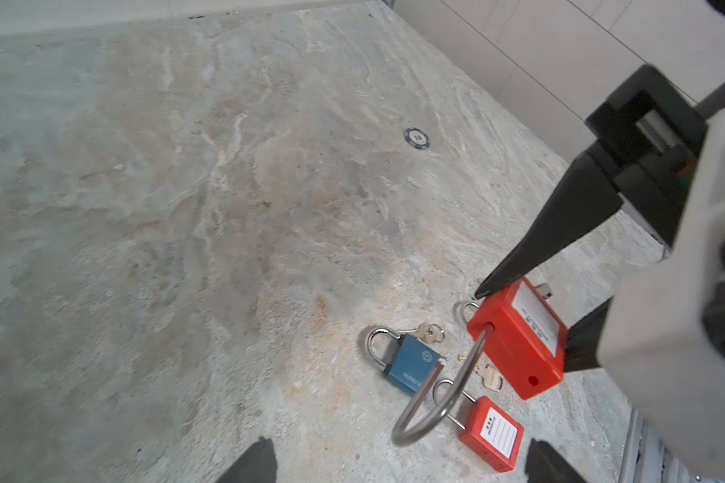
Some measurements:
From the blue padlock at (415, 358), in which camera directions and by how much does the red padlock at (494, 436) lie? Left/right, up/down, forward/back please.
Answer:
6.7 centimetres to the right, 5.8 centimetres down, 1.5 centimetres back
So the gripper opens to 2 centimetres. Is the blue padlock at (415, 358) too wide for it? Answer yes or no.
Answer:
Yes
